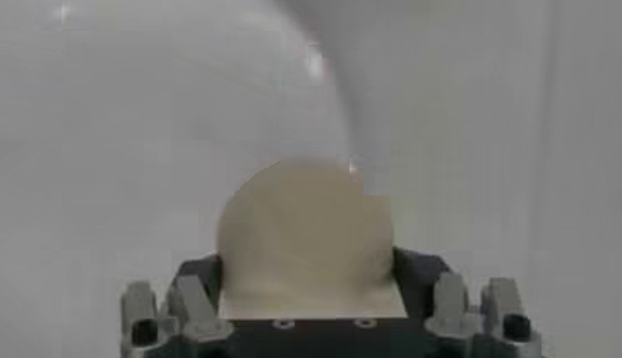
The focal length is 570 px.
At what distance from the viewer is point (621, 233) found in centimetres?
52.4

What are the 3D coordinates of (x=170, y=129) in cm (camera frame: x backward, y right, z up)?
(-38.5, -9.7, 3.4)

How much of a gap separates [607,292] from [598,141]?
0.437 feet

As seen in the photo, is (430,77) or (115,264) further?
(430,77)

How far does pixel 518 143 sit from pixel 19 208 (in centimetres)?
40.2

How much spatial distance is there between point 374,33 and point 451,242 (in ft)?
0.616

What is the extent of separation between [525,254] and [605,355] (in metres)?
0.109

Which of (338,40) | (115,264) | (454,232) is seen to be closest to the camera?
(115,264)

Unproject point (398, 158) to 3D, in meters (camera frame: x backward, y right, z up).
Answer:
(-0.462, 0.070, 0.017)

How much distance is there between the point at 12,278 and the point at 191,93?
0.164 m

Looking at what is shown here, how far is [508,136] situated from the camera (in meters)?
0.503

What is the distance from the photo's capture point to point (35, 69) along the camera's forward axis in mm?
345

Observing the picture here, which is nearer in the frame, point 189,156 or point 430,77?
point 189,156

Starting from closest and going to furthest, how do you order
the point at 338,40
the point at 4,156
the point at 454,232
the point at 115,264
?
the point at 4,156 < the point at 115,264 < the point at 338,40 < the point at 454,232

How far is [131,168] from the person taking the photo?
378 mm

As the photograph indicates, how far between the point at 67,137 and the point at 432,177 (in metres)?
0.284

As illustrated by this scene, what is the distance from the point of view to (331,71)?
1.415 ft

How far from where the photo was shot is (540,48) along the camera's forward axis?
507 mm

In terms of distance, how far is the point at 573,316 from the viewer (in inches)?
20.12

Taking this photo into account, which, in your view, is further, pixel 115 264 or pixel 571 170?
pixel 571 170

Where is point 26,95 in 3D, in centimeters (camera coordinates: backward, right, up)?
(-34.6, -17.9, 5.3)

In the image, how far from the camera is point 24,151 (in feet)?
1.148

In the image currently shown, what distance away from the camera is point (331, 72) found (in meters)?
0.431
